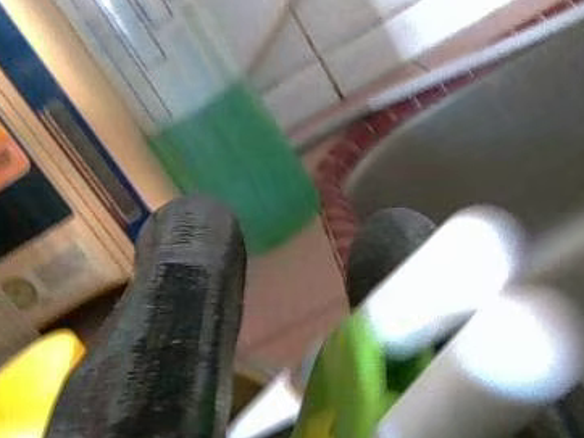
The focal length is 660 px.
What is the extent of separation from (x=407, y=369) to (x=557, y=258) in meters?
0.40

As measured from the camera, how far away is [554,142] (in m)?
0.42

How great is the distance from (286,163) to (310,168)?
3.01 inches

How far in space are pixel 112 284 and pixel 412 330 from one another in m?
0.29

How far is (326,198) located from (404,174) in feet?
0.29

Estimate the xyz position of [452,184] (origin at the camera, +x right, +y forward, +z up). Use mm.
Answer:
(104, 427, 23)

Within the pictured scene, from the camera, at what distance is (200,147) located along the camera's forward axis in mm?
308

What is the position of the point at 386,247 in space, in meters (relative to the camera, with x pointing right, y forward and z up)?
(0.012, 0.086, -0.004)

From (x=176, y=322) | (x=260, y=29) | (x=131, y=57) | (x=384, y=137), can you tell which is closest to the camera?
(x=176, y=322)

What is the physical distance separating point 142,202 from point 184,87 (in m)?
0.07

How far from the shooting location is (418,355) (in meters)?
0.07

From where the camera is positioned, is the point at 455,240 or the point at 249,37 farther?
the point at 249,37

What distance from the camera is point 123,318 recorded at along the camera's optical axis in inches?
2.67

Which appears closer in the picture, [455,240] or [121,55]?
[455,240]

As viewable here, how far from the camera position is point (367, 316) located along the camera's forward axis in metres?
0.07

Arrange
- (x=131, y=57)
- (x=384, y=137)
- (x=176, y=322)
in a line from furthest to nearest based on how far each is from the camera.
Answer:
(x=384, y=137) > (x=131, y=57) > (x=176, y=322)

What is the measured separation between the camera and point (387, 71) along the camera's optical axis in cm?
49.3

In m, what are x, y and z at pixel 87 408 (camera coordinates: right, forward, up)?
(-0.019, 0.060, -0.018)

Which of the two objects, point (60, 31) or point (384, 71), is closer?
point (60, 31)

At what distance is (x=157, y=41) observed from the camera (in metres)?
0.29

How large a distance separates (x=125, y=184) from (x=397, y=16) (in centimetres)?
26.7

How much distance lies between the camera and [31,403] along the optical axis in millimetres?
207

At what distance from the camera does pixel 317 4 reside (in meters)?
0.47
